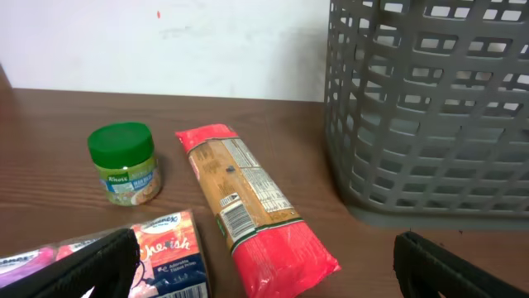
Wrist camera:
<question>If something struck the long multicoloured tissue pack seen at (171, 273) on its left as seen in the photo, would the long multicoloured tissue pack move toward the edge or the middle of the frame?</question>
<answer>The middle</answer>
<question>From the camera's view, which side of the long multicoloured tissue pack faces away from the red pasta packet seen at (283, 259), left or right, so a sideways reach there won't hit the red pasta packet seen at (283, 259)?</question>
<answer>Left</answer>
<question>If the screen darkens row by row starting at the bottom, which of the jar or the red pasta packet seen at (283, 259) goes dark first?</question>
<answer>The red pasta packet</answer>
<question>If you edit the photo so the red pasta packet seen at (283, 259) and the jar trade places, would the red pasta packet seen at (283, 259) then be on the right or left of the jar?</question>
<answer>Left</answer>
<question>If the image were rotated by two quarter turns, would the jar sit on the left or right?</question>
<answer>Right</answer>
